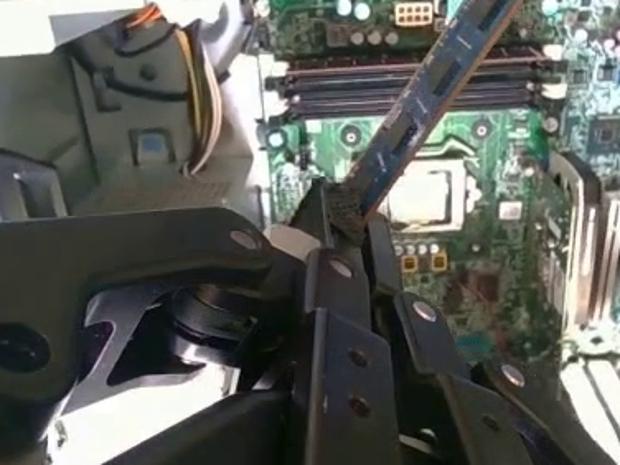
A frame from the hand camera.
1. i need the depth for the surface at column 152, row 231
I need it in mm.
99
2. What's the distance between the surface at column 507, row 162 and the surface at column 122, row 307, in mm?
325
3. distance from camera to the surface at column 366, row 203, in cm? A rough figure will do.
15
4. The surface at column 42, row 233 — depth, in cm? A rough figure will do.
9
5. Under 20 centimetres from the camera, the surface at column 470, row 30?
yep
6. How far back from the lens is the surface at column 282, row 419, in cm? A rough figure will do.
8
